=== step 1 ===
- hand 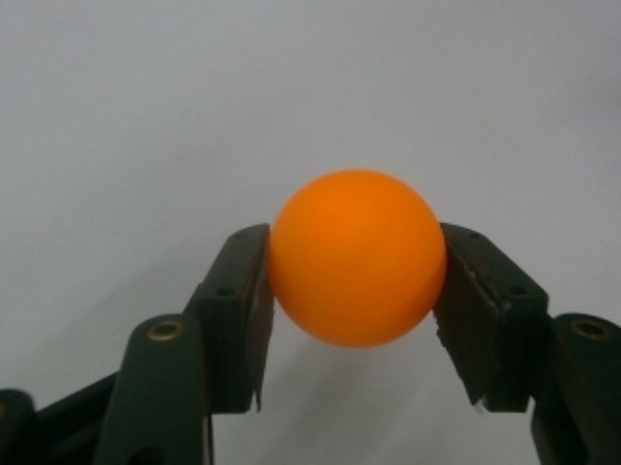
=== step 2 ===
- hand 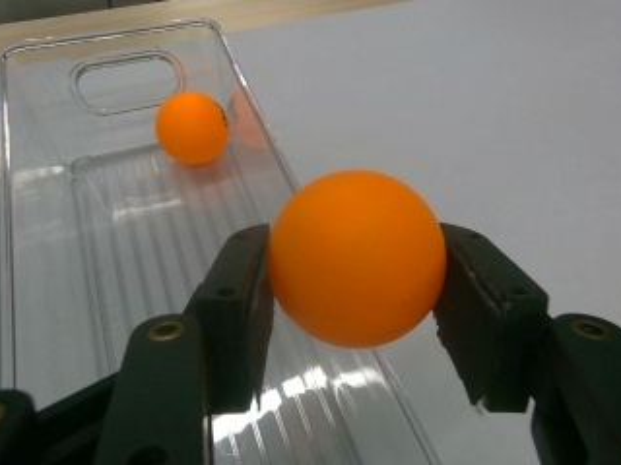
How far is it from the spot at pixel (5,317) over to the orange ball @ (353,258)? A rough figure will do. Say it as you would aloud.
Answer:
eleven centimetres
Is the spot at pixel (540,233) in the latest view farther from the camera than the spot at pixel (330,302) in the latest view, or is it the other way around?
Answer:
the spot at pixel (540,233) in the latest view
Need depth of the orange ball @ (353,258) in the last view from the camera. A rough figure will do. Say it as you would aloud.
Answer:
seven centimetres
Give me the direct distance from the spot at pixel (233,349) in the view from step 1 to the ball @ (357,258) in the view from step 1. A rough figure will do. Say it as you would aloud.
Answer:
three centimetres
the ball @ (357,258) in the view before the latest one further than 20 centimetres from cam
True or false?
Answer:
false
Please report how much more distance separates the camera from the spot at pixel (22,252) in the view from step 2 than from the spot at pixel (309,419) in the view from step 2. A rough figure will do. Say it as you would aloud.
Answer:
four centimetres
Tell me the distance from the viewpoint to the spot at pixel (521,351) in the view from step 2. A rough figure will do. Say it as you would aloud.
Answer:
seven centimetres
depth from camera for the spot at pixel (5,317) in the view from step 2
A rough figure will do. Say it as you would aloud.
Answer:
twelve centimetres
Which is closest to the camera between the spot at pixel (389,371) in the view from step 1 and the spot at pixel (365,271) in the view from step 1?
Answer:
the spot at pixel (365,271) in the view from step 1
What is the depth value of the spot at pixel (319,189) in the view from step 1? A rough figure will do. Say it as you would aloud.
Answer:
eight centimetres
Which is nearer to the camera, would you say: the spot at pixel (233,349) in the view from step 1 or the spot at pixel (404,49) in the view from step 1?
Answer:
the spot at pixel (233,349) in the view from step 1
